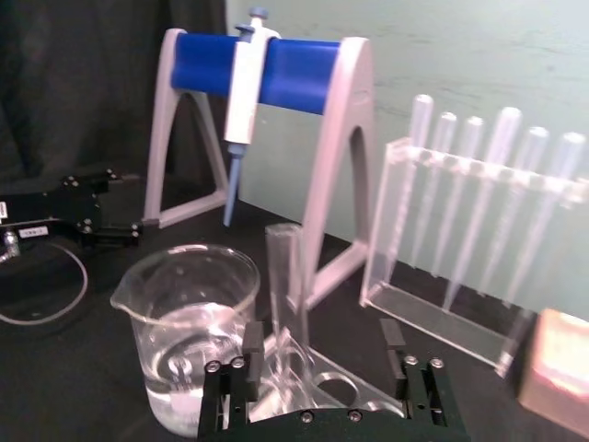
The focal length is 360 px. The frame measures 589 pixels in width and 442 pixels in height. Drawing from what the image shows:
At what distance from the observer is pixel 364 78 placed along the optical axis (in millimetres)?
346

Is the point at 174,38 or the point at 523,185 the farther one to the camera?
the point at 174,38

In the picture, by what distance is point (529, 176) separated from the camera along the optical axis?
0.925 feet

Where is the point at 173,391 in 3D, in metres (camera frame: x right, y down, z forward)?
(-0.083, 0.117, 0.247)

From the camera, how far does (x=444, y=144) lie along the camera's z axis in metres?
0.316

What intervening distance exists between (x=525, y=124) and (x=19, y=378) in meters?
0.751

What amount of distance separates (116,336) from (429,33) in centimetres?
67.4

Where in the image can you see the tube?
(284, 277)

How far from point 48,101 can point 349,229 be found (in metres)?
0.700

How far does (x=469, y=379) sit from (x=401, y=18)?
608 mm

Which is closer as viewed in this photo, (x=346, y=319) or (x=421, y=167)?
(x=421, y=167)

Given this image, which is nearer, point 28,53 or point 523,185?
point 523,185

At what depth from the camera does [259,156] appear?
100.8cm

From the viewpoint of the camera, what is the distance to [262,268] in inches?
19.67

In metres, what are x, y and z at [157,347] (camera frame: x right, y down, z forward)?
(-0.087, 0.081, 0.231)

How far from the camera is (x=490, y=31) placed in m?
0.584

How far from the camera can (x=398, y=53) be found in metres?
0.681

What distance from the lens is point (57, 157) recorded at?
2.327 ft
